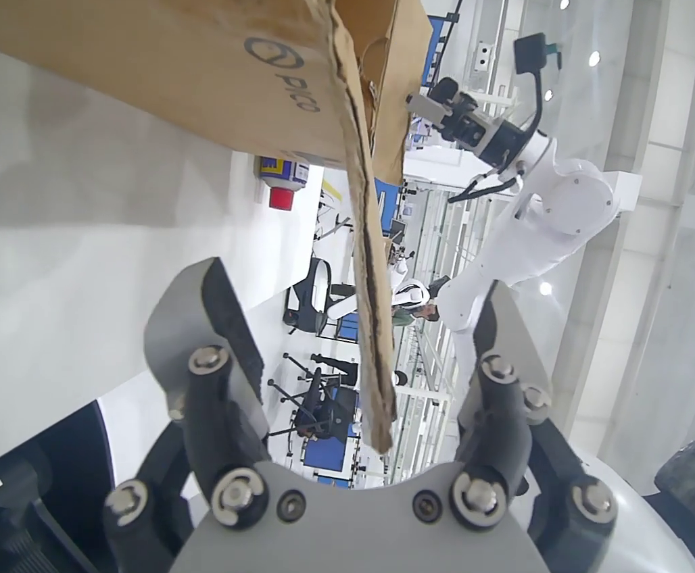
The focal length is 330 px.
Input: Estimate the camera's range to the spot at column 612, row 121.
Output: The spot at column 612, row 121 sits about 446.9 cm away.
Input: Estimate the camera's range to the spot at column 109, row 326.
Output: The spot at column 109, row 326 sits about 24.0 cm away.
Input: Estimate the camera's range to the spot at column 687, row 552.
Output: The spot at column 687, row 552 sits about 30.4 cm away.
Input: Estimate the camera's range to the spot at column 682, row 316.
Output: The spot at column 682, row 316 sits about 404.3 cm away.
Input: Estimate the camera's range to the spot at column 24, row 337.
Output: The spot at column 24, row 337 sits about 17.9 cm away.
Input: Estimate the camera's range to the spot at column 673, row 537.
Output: The spot at column 673, row 537 sits about 30.7 cm away.
